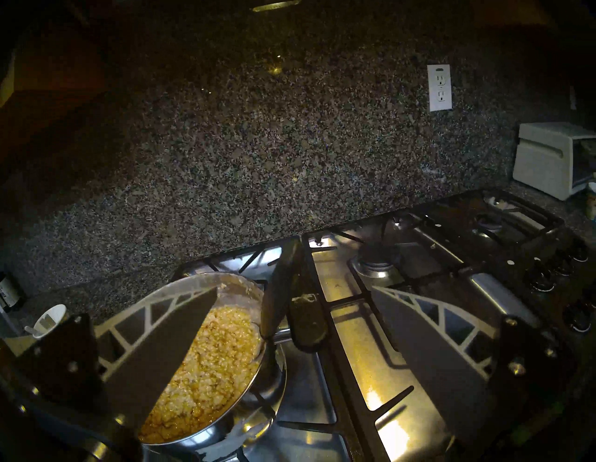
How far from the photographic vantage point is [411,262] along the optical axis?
1.350 ft

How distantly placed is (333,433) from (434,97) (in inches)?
26.87

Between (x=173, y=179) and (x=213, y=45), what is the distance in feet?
0.995

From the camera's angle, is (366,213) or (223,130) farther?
(366,213)

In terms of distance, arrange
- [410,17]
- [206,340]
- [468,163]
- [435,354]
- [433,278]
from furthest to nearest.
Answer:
1. [468,163]
2. [410,17]
3. [433,278]
4. [206,340]
5. [435,354]

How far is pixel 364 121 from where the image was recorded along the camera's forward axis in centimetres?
51.2

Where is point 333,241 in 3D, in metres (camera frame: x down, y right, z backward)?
(0.029, 0.090, -0.517)

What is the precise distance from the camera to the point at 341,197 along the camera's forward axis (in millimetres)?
591

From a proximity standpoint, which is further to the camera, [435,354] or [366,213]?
[366,213]

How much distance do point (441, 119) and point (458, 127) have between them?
2.44 inches

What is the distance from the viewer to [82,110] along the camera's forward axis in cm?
40.9

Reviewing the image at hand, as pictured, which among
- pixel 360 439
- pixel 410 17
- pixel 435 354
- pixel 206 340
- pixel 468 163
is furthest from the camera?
pixel 468 163

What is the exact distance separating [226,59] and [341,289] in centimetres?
50.1

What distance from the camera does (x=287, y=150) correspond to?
522mm

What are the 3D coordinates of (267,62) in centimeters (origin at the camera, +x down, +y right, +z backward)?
(-34.4, -5.6, -43.3)

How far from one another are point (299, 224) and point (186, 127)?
356 millimetres

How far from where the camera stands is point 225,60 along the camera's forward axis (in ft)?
1.382

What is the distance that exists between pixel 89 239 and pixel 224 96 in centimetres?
52.9

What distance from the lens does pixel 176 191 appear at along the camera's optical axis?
529mm

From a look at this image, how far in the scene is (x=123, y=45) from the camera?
36.7cm

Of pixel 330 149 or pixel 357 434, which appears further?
pixel 330 149

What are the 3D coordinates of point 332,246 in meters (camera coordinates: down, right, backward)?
(0.039, 0.084, -0.496)

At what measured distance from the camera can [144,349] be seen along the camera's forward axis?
0.206 feet
